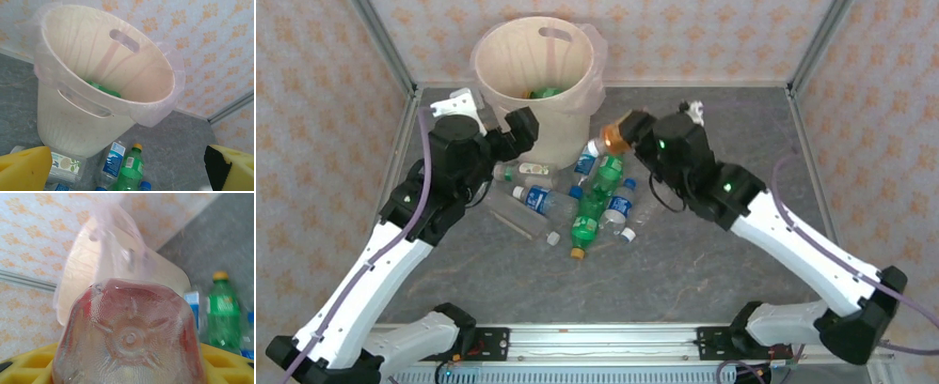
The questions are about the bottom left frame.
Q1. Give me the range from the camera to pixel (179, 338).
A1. 6.8 centimeters

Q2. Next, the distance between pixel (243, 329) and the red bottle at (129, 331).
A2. 32.9 centimeters

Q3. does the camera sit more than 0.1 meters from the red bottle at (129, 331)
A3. No

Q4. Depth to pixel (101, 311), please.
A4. 7.1 centimeters

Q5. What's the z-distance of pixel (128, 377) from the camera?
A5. 6.0 centimeters

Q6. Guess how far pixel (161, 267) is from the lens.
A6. 37.1 centimeters

